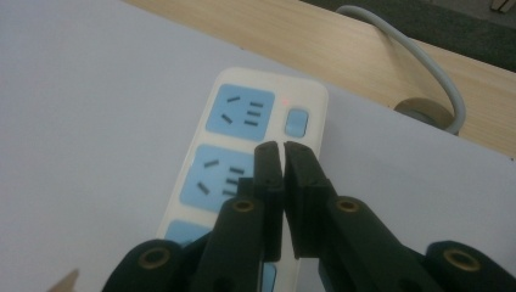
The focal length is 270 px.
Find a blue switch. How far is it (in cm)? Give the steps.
Location: (297, 122)
Edge pixels: (286, 121), (305, 124)
Span in pixels = √((305 − 286)² + (124 − 121)²) = 19 px
True span ≈ 1.1 cm
Distance from the camera = focal length × true span ÷ span in pixels = 270 × 1.1 ÷ 19 = 15.6 cm
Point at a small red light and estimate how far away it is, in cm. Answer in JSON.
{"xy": [284, 102], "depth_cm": 15.8}
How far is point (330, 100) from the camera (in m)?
0.19
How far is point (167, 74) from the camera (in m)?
0.21
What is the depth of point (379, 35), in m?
0.25
